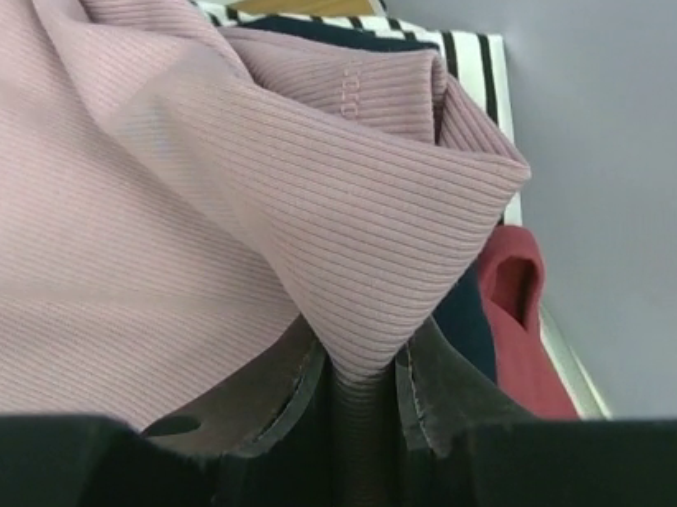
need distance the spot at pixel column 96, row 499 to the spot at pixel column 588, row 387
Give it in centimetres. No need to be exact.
Estimated: 34 cm.
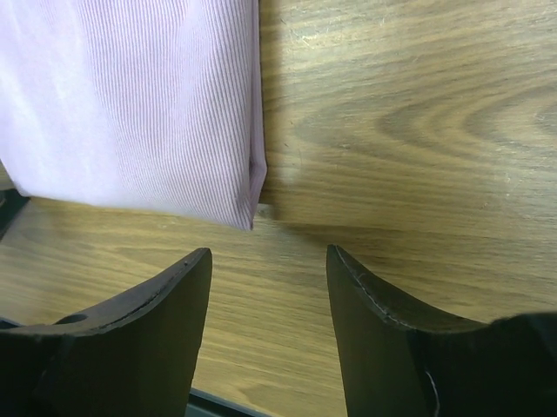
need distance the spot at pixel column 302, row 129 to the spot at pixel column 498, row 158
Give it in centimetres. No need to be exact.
Estimated: 7 cm.
